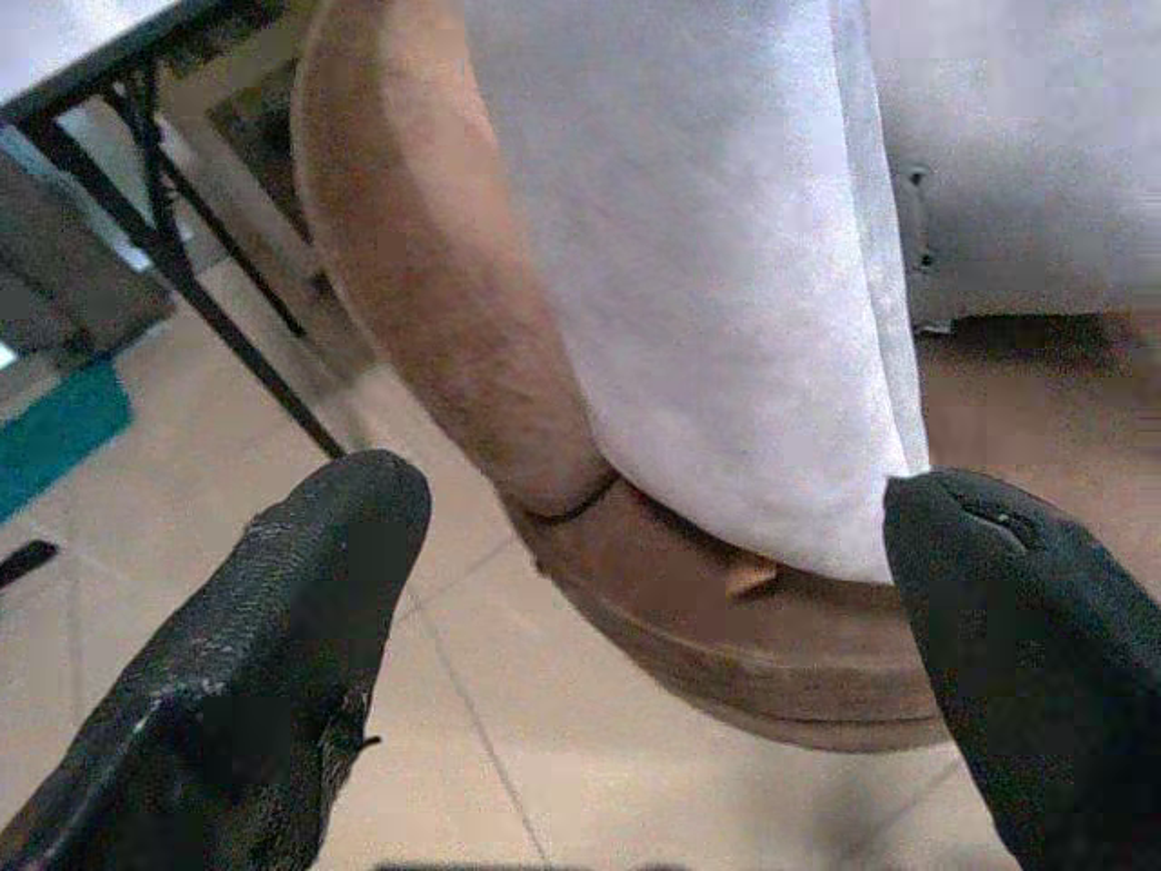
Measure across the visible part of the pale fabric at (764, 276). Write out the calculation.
True size: about 16.3 cm
Endpoints: (558, 310), (898, 254)
Apparent size = sqrt((898 - 558)^2 + (310 - 254)^2) = 345 px
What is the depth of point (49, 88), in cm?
63.0
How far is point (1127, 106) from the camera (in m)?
0.44
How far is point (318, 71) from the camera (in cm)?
54.0
